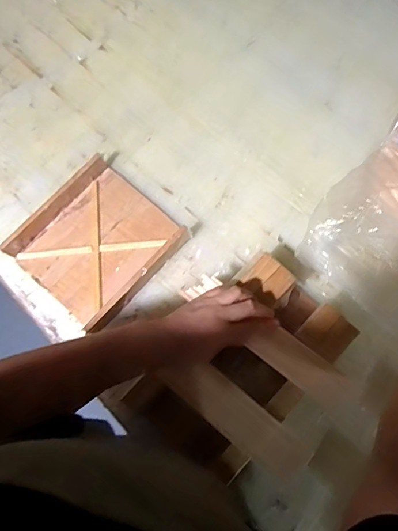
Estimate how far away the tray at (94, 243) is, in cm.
62.1
